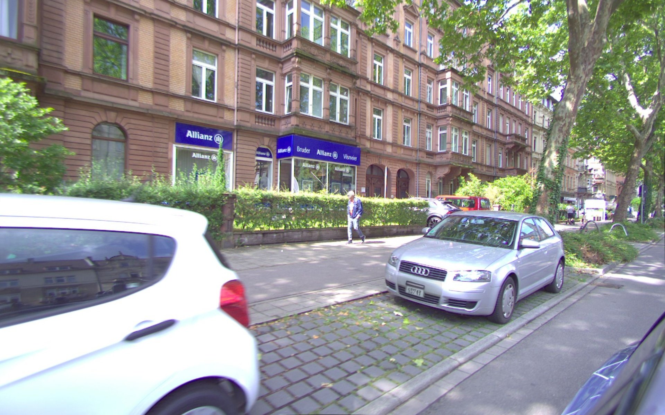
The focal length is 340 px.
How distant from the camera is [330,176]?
67.3 feet

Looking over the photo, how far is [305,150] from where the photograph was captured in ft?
56.4

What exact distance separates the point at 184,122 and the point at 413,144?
57.4 ft

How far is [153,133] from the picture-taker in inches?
547

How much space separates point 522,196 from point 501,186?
167 cm

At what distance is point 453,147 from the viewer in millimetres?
28433

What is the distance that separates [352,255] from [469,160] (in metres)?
24.3

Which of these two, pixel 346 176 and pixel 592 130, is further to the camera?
pixel 592 130

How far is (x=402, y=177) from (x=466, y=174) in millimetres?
7613

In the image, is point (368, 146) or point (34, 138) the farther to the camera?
point (368, 146)

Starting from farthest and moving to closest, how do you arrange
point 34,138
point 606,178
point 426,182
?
point 606,178, point 426,182, point 34,138

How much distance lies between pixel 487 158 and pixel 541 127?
18.2 metres

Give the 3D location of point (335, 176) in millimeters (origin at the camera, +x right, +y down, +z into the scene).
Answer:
(418, -1560, 20597)

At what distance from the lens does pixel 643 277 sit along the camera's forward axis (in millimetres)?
7857

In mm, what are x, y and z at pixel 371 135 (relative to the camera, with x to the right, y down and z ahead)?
(2894, -4396, 23112)

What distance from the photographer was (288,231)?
436 inches

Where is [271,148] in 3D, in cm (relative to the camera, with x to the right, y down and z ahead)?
(-290, -272, 1762)

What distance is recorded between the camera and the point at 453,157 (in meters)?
27.9

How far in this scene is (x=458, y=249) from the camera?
476cm

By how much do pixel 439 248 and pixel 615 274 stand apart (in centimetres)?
629

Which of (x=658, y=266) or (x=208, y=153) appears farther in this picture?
(x=208, y=153)

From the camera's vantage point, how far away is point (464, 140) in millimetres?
29729

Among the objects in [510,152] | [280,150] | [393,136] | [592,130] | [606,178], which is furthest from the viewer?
[606,178]
